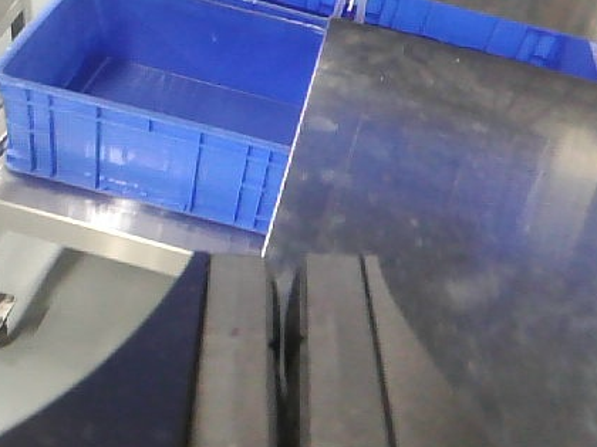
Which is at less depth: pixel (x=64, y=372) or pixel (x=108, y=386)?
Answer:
Pixel (x=108, y=386) is nearer the lens.
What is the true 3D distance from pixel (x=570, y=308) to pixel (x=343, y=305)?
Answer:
Around 0.347 m, point to point.
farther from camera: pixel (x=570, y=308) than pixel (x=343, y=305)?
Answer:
Yes
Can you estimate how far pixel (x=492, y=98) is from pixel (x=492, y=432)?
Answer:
Close to 0.251 m.
